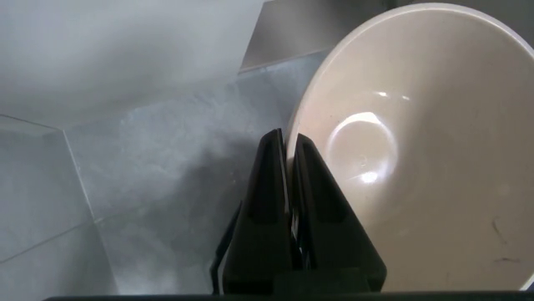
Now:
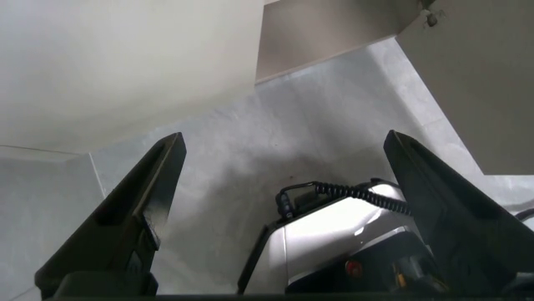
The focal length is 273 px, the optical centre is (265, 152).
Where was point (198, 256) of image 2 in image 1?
[174, 234]
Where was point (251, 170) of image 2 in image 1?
[227, 154]
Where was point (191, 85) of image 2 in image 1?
[184, 69]
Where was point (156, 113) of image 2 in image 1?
[144, 93]
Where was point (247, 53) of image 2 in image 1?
[239, 44]
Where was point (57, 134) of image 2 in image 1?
[49, 105]
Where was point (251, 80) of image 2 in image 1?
[235, 69]
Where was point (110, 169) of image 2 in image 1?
[87, 147]
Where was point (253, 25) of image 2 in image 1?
[251, 20]
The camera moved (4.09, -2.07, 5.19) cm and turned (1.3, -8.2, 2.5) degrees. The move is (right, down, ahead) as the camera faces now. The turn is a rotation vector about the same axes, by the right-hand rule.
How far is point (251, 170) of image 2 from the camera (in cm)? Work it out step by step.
Match in image 1: (227, 154)
Lens distortion: small
With the camera's turn undone = (227, 154) rotated by (-1.3, 8.2, -2.5) degrees = (267, 161)
Disparity in x = 267 - 251 = 16 px
Pixels from centre = 267 - 265 = 2 px
Depth = (focal length · move right - pixels from centre · move ahead) / disparity = (273 · 4.09 - 2 · 5.19) / 16 = (1116.57 - 10.38) / 16 = 1106.19 / 16 = 69.1 cm
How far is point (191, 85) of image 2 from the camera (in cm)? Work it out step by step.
Match in image 1: (184, 69)
Lens distortion: small
With the camera's turn undone = (184, 69) rotated by (-1.3, 8.2, -2.5) degrees = (222, 81)
Disparity in x = 222 - 191 = 31 px
Pixels from centre = 222 - 265 = -43 px
Depth = (focal length · move right - pixels from centre · move ahead) / disparity = (273 · 4.09 - (-43) · 5.19) / 31 = (1116.57 - (-223.17)) / 31 = 1339.74 / 31 = 43.2 cm
